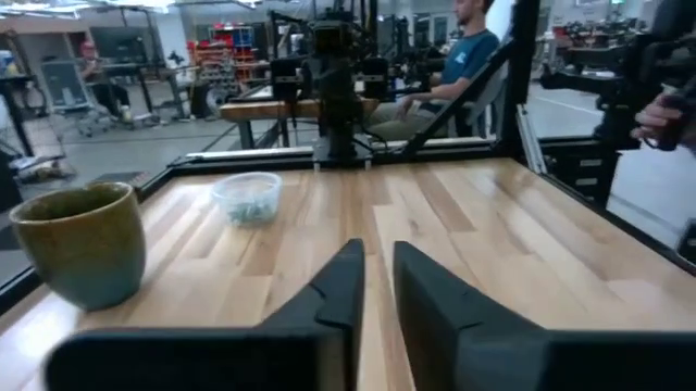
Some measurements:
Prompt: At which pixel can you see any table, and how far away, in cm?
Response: (435, 228), 52.6 cm

